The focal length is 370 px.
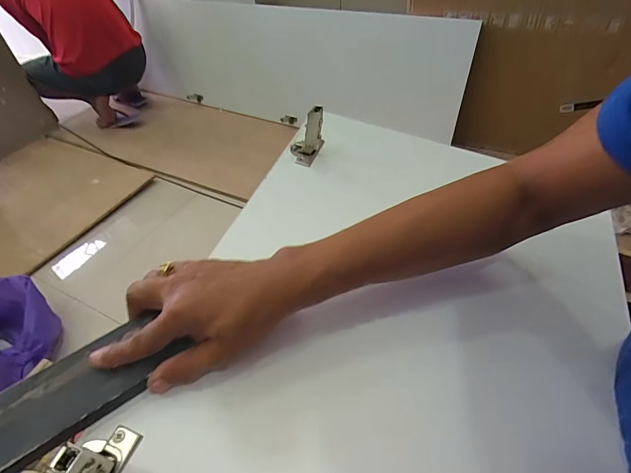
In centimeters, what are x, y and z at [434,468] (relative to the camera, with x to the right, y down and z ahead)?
(9.4, 18.4, 29.4)

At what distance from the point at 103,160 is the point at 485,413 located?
169.1 cm

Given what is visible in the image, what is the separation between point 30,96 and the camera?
1.682 metres

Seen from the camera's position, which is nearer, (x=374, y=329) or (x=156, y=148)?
(x=374, y=329)

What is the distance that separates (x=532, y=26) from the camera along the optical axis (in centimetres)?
102.7

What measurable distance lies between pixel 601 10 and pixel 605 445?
3.613 ft

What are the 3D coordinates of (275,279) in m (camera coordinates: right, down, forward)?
(-0.033, 0.035, 0.305)

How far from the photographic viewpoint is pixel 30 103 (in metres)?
1.693

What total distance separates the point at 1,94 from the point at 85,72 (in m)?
0.383

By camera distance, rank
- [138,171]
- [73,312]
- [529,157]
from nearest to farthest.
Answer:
[529,157] → [73,312] → [138,171]

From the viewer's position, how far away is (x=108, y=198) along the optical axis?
4.501 ft

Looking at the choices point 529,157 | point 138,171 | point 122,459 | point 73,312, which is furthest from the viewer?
point 138,171

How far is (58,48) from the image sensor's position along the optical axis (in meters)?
1.498

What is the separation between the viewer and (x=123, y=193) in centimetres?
136.8

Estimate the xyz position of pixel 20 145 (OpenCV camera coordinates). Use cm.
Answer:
(-135.2, -41.7, 170.2)

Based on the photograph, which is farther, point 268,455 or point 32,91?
point 32,91

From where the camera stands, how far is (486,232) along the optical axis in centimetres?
33.6

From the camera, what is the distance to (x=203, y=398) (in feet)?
1.025

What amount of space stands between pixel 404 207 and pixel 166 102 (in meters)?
1.937

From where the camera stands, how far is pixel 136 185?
4.568 feet

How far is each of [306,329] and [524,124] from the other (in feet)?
3.888

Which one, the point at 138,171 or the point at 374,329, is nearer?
the point at 374,329

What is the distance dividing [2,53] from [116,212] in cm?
89.8
